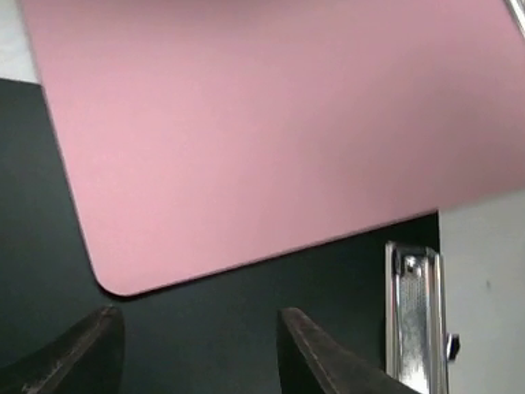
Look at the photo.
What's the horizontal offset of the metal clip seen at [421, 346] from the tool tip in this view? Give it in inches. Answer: For the metal clip seen at [421, 346]: 4.1 inches right.
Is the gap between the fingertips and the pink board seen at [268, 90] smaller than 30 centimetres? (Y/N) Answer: Y
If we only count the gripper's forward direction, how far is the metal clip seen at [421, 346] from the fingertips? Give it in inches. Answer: 1.9 inches forward.
